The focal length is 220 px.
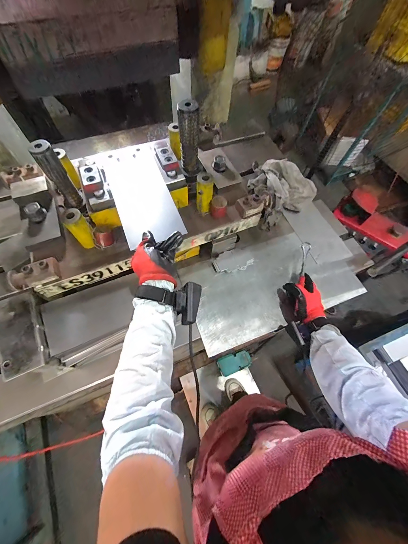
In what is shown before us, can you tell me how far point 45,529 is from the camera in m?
1.057

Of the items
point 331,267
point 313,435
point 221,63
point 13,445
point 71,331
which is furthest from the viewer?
point 13,445

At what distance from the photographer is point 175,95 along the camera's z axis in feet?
3.270

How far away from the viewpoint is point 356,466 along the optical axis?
0.212 m

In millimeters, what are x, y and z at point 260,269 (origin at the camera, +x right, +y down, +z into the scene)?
(173, -7, 669)

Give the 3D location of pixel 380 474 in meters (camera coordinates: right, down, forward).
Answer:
(0.163, 0.187, 0.203)

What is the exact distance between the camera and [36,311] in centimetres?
46.7

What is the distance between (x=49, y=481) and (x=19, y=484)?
0.141 meters

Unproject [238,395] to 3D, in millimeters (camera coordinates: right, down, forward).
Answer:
(189, 683, 1217)

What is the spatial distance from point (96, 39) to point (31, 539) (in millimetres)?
1785

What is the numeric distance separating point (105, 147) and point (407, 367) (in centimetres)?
196.8

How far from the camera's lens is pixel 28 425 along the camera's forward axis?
3.869 ft

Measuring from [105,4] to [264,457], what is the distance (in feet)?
1.804

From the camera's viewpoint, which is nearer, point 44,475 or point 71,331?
point 71,331

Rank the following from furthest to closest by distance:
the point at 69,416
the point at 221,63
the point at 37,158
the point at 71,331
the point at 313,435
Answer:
the point at 69,416
the point at 71,331
the point at 37,158
the point at 221,63
the point at 313,435

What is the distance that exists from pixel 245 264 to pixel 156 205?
0.317 m

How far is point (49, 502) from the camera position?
1124mm

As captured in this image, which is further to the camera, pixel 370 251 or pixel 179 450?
pixel 370 251

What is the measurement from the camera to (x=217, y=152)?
25.92 inches

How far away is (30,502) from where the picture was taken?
42.70 inches

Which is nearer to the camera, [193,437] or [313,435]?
[313,435]

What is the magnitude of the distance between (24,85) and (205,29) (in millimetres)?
239

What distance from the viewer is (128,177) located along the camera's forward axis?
517 millimetres
